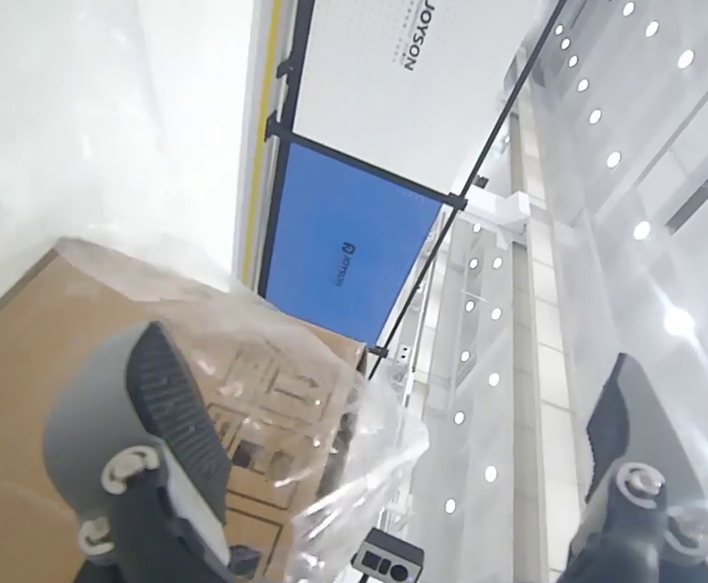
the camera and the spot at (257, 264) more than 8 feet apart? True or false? true
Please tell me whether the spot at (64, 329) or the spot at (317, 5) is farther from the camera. The spot at (317, 5) is farther.
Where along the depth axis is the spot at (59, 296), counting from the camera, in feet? Approximately 0.7 feet.
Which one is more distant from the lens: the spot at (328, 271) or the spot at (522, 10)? The spot at (328, 271), by depth.
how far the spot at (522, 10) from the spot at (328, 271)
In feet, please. About 5.9 feet apart.
